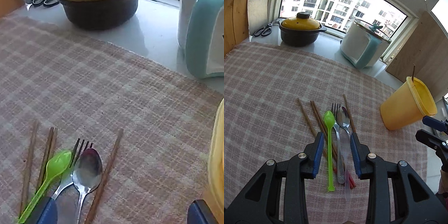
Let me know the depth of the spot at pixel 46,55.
roughly 0.455 m
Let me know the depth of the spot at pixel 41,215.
roughly 0.097 m
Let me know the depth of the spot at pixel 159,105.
roughly 0.346 m
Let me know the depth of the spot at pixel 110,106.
roughly 0.355 m
